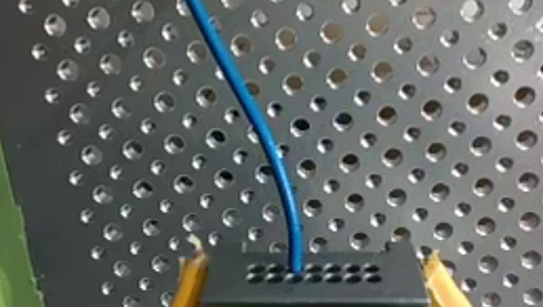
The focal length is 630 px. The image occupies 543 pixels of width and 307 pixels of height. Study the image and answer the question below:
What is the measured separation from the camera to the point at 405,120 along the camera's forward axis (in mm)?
287

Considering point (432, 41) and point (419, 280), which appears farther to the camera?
point (432, 41)

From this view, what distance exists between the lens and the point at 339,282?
121 millimetres

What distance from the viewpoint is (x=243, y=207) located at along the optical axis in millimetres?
306

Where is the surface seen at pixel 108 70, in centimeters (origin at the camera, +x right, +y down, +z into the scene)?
(-7.4, -3.8, 29.6)

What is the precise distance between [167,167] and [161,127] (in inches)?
0.77

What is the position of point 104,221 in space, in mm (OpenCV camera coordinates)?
(-82, 34, 316)

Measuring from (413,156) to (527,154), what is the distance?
0.051 meters

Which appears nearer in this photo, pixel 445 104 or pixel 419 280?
pixel 419 280

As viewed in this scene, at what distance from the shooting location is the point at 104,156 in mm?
306

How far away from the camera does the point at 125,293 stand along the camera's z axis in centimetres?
32.6

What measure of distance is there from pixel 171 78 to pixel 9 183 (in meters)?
0.098

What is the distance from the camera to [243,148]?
29.8cm

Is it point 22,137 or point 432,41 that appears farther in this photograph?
point 22,137

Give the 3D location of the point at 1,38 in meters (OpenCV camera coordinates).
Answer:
(-0.121, -0.051, 0.295)

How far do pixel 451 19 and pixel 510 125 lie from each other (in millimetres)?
55

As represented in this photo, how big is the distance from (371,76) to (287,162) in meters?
0.056

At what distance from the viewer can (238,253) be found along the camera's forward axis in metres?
0.133

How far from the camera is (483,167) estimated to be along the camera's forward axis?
0.949ft

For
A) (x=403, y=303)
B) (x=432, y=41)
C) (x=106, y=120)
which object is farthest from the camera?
(x=106, y=120)

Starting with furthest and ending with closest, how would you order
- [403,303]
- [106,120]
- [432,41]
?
[106,120] > [432,41] > [403,303]

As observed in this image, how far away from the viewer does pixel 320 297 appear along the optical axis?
0.116 m

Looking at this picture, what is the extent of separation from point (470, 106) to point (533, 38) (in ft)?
0.126
